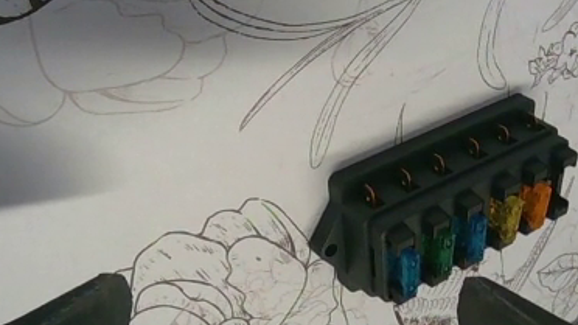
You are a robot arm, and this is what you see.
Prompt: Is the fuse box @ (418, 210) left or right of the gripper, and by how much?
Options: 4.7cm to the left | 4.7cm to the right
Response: 4.7cm to the right

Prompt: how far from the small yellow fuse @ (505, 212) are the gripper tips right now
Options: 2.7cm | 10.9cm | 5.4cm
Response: 10.9cm

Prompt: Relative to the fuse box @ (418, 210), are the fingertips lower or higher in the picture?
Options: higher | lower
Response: lower

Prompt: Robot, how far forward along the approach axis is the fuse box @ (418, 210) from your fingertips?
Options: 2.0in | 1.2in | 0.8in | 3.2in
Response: 2.0in

